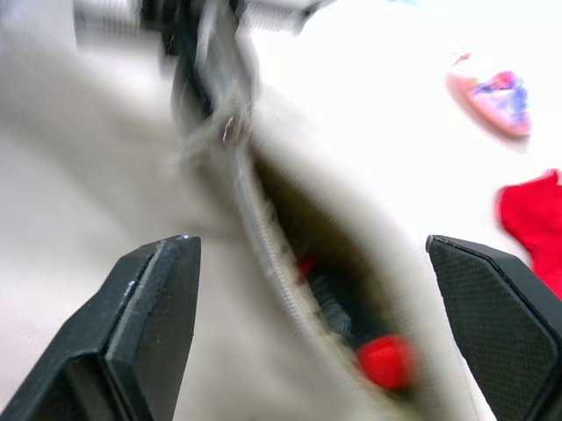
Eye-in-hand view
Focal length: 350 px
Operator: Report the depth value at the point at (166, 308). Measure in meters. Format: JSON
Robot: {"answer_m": 0.069}
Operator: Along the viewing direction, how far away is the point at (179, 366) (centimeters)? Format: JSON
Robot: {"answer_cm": 7.6}
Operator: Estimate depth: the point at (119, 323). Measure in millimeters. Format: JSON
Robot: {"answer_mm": 59}
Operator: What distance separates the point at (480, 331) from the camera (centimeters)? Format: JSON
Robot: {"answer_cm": 7.7}
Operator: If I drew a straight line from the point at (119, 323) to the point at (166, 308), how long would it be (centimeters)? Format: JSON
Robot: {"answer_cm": 1.1}
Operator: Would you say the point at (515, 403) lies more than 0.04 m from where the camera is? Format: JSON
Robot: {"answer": true}
